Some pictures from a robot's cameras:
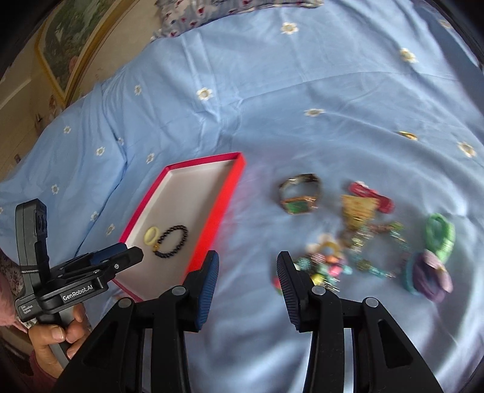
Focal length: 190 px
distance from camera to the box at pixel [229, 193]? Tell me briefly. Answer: About 29.1 cm.
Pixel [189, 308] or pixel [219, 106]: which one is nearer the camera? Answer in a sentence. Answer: I'd say pixel [189, 308].
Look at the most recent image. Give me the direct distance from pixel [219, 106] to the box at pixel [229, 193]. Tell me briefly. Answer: Estimated: 33.6 cm.
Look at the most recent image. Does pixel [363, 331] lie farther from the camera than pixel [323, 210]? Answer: No.
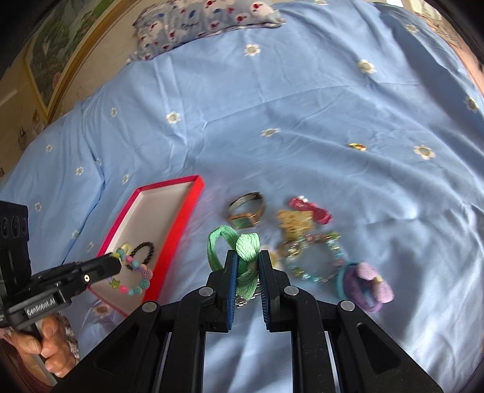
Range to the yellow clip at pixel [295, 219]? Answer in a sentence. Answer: I'd estimate 21.1 cm.
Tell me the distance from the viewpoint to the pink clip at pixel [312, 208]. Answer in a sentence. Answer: I'd estimate 22.4 cm.
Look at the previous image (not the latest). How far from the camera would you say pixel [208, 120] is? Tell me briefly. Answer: Somewhere near 50.9 cm.
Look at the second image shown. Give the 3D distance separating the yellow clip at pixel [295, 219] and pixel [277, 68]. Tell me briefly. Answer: ~44.3 cm
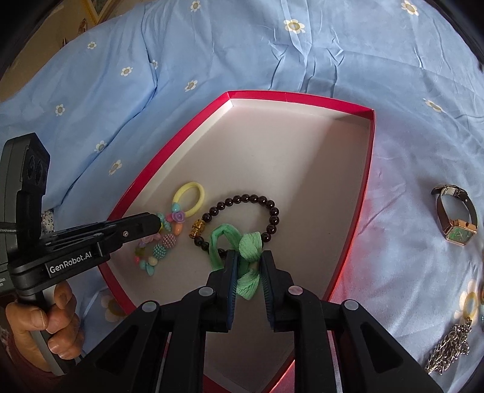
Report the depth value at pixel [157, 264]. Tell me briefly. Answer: Approximately 15.1 cm.
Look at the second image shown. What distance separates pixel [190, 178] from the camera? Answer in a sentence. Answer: I'd estimate 36.8 cm.
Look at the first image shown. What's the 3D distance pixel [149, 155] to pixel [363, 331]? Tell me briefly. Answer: Just about 76.7 cm.
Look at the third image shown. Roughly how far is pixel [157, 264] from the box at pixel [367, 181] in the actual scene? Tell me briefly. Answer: 18.5 cm or so.
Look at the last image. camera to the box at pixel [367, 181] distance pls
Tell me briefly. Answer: Looks like 11.0 cm.
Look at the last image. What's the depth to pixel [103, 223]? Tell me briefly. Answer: 14.5 cm from the camera.
